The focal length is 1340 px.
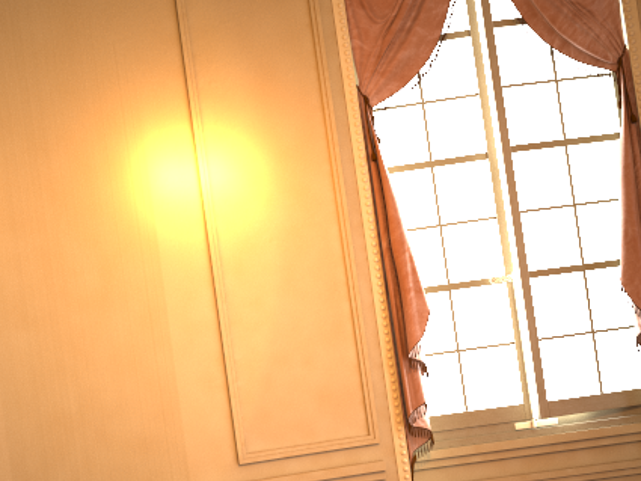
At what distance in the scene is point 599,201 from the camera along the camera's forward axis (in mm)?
6655

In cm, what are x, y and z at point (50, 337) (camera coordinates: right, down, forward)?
(-118, 42, 578)

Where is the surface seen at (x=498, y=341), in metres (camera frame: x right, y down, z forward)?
(0.88, 0.50, 6.65)

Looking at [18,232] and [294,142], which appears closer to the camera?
[18,232]

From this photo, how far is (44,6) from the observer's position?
19.8 feet

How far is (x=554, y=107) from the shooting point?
6.68m

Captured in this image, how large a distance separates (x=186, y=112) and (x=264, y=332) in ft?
3.58

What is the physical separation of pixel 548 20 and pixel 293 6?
1222mm

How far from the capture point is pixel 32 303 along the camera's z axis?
226 inches

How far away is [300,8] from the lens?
653cm

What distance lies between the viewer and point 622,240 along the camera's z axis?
637 centimetres

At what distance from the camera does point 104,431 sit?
585 centimetres

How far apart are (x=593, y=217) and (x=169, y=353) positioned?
2.20 m

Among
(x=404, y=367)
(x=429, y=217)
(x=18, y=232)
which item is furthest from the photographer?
(x=429, y=217)

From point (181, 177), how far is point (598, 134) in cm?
207

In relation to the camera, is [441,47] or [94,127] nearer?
[94,127]

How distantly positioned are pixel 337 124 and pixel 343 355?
111cm

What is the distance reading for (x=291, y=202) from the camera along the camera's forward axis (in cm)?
639

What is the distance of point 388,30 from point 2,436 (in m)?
2.66

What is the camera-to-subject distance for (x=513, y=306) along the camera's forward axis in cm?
664

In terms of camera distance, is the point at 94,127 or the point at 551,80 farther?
the point at 551,80

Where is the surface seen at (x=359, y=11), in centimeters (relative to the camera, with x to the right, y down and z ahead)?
(19, -110, 658)

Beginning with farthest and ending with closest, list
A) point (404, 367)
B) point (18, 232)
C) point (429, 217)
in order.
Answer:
1. point (429, 217)
2. point (404, 367)
3. point (18, 232)
